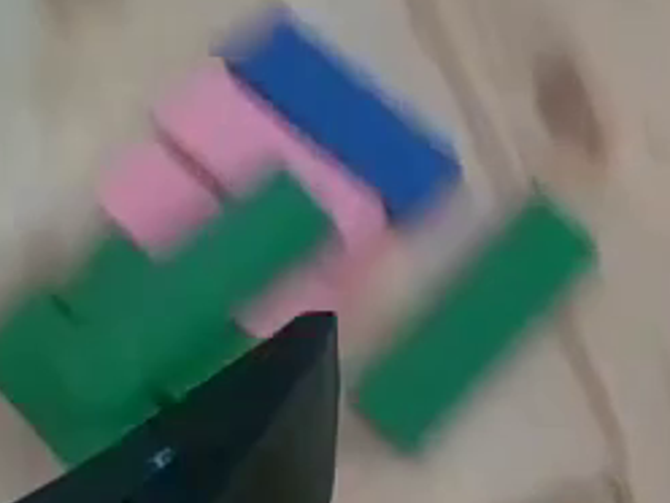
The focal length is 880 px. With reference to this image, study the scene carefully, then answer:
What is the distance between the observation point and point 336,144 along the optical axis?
245 mm

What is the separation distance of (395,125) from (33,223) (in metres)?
0.112

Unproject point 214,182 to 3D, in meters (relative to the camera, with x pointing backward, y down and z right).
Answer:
(-0.248, -0.019, -0.032)

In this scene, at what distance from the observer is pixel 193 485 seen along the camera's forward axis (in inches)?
2.64

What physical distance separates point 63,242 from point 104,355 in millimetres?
59

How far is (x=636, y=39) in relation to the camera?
0.837ft

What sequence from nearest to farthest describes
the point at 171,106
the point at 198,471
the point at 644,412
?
the point at 198,471, the point at 644,412, the point at 171,106

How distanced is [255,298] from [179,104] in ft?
0.225

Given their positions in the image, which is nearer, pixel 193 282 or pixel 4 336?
pixel 193 282

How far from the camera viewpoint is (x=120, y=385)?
219 millimetres

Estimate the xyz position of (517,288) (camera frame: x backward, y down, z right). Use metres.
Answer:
(-0.223, 0.009, 0.047)

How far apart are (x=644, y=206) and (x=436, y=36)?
0.084 metres

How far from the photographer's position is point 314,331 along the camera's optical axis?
10.0cm

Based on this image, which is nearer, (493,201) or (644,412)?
(644,412)

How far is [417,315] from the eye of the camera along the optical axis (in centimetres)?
22.6

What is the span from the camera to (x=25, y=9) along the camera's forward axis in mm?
304

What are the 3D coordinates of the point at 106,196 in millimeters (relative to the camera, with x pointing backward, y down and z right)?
(-253, -16, -61)

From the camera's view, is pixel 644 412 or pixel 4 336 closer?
pixel 644 412

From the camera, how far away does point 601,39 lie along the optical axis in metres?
0.258

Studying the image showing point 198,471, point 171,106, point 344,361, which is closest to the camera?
point 198,471

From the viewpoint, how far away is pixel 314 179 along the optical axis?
241 mm

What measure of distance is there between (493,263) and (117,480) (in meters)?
0.169

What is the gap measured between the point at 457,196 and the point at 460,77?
0.130 feet
